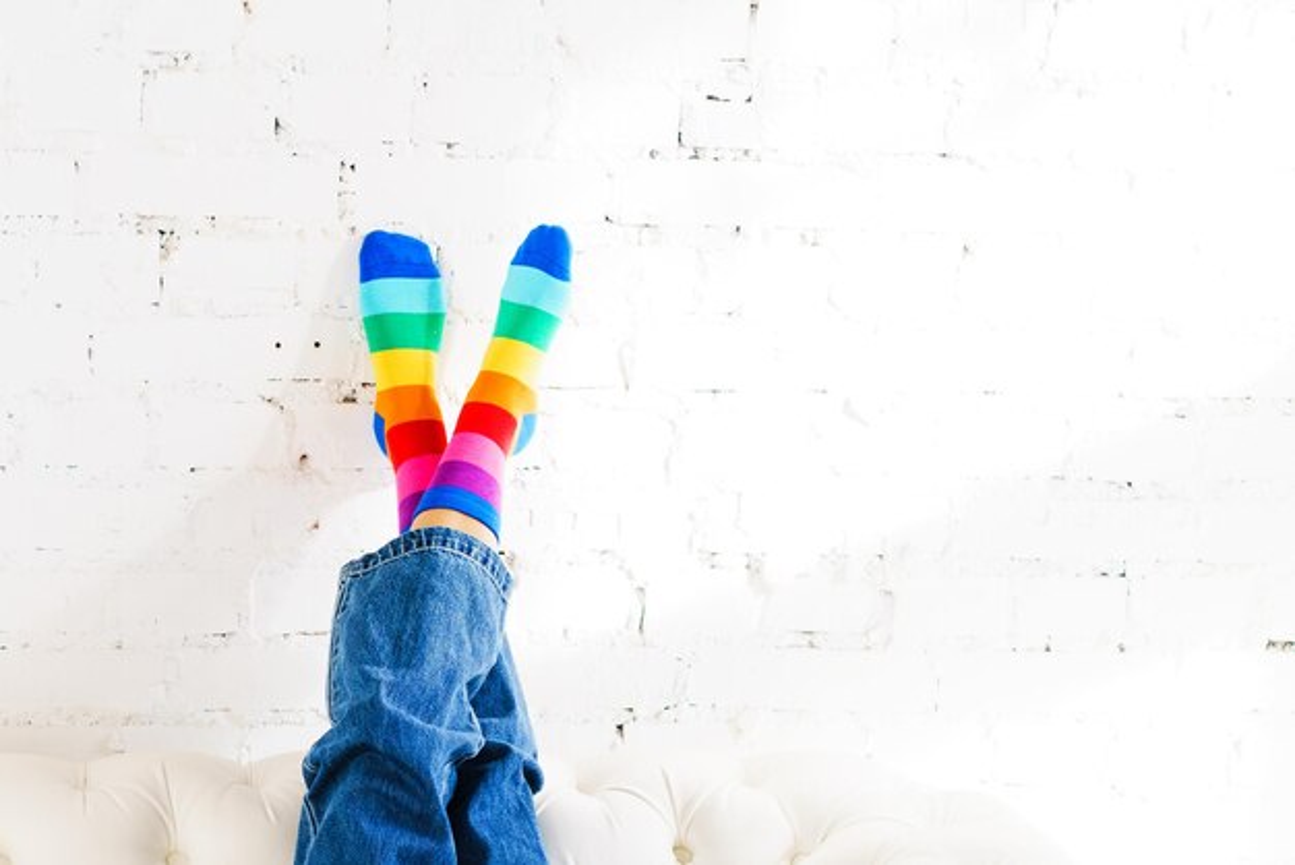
Q1. How long is the jeans hem located at (435, 543) in reality (metres)?
A1. 0.16 meters

Q2. Can u tell how long the blue sock cuff located at (460, 505) is
(Unit: metres)
A2. 0.08 meters

Q3. What's the camera's distance to the blue sock cuff located at (460, 505) (metres)?
A3. 2.10 meters

